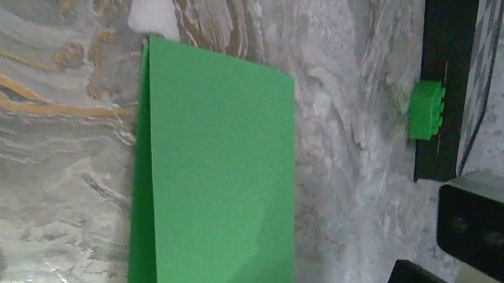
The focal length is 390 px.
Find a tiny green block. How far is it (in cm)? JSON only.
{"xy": [425, 104], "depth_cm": 36.9}
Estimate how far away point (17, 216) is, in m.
0.097
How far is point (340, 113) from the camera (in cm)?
24.7
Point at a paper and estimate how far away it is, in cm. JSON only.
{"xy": [210, 280], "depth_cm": 15.1}
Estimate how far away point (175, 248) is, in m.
0.138
